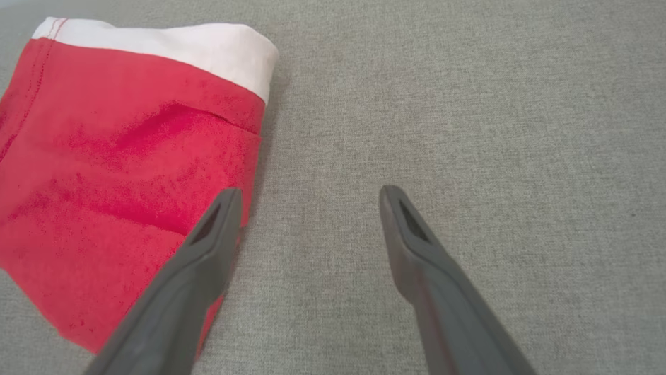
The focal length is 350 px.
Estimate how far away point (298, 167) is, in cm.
20.1
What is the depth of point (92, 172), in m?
0.175
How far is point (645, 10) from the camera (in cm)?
19.8
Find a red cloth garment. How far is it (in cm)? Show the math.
Position in the image: (120, 138)
Opposite edges: (44, 315), (189, 27)
Apparent size = √((189 - 44)² + (315 - 27)²) = 322 px
Physical size ≈ 16.7 cm
Distance = focal length × physical size / apparent size = 350 × 16.7 / 322 = 18.2 cm
